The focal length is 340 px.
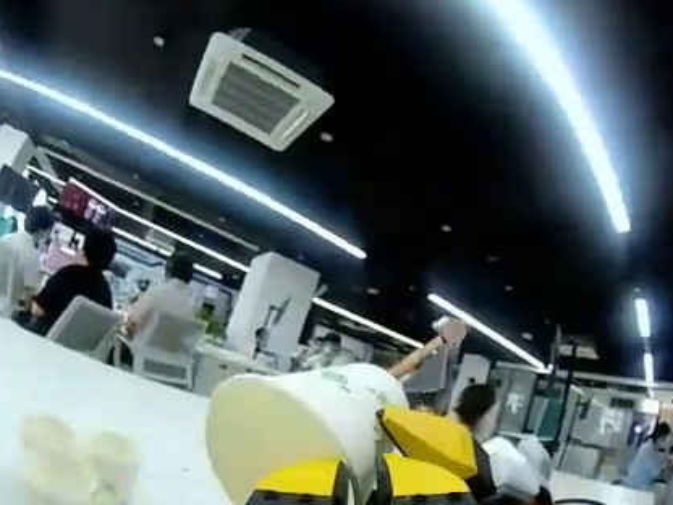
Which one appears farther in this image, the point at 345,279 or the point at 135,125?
the point at 345,279

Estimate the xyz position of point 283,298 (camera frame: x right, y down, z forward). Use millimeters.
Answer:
(-775, 662, 4955)

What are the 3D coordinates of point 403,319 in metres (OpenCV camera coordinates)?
(1.050, 1.047, 5.238)

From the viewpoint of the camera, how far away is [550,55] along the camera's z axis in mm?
1343

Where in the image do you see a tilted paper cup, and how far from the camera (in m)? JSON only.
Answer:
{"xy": [290, 428], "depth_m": 0.106}

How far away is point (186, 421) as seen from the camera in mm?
671

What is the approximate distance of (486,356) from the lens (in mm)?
5162

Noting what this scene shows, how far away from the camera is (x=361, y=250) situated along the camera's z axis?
457.4 centimetres

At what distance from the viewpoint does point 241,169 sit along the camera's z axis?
368.8cm

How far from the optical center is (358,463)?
4.00 inches

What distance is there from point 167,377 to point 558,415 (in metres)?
2.60

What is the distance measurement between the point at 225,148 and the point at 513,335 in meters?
4.91

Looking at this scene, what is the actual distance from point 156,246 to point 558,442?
5.90 meters

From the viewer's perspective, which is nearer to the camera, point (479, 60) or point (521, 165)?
point (479, 60)

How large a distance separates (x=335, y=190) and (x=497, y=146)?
176.0cm

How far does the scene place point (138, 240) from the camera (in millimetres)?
5158

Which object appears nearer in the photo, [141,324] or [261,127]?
[141,324]

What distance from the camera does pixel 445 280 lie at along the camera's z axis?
14.703 ft
